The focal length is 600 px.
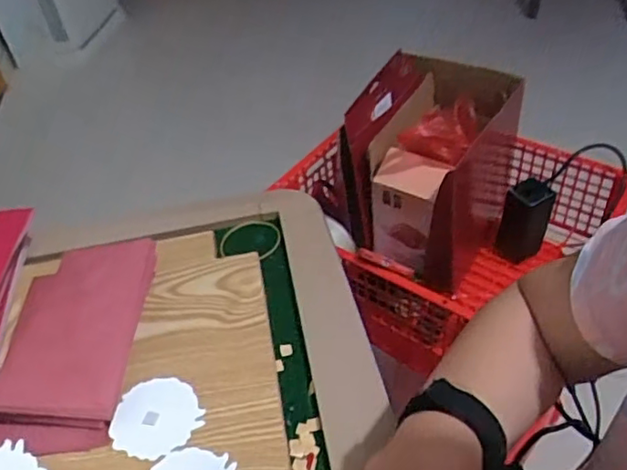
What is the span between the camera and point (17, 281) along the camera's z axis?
580 mm

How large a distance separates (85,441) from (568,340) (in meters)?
0.357

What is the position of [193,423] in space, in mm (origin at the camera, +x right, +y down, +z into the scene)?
(-93, 145, 465)

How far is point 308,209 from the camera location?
614 mm

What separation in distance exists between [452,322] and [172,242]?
1.165 ft

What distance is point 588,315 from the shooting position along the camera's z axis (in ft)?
1.134

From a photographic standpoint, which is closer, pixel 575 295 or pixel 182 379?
pixel 575 295

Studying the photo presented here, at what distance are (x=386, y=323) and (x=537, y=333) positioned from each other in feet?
1.504

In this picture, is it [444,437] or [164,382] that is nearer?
[444,437]

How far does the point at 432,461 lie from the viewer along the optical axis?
0.316 meters

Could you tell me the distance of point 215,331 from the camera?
0.524 meters

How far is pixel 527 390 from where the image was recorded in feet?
1.264

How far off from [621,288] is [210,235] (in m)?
0.384

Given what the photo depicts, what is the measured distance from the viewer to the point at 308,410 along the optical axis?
47.9 cm

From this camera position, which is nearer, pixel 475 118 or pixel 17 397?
pixel 17 397

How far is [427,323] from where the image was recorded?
0.768 metres

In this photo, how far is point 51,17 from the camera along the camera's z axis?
207.5cm

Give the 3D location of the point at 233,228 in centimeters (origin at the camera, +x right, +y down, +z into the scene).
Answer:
(-8.4, -0.7, 63.1)

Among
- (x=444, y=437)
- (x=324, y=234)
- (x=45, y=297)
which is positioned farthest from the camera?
(x=324, y=234)

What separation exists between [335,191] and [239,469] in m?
0.570

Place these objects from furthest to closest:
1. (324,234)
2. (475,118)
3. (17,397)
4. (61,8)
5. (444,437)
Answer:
(61,8), (475,118), (324,234), (17,397), (444,437)

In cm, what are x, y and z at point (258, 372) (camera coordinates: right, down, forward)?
(-4.4, 11.2, 49.0)

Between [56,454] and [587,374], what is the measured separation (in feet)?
1.269
